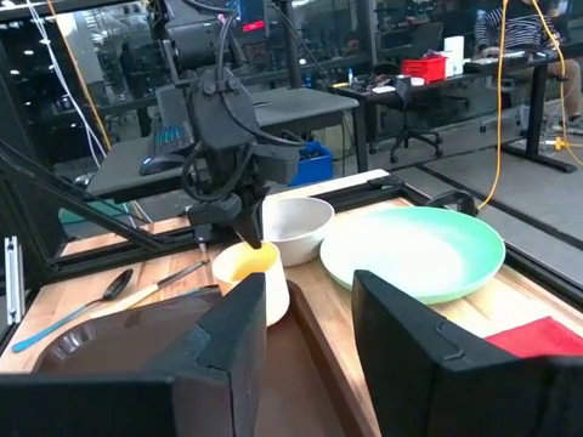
[INFO] pixel (375, 97) z distance from camera: 240.1 cm
[INFO] pixel (502, 28) z distance from camera: 266.1 cm
[INFO] pixel (243, 406) z distance from camera: 6.9 cm
[INFO] pixel (224, 322) z distance from camera: 7.3 cm
[INFO] pixel (337, 287) z distance from camera: 57.6 cm
[INFO] pixel (143, 165) z distance from camera: 105.3 cm
[INFO] camera-to-pixel (360, 191) distance: 85.9 cm
[INFO] straight-line distance pixel (143, 165) to pixel (337, 287): 71.1 cm
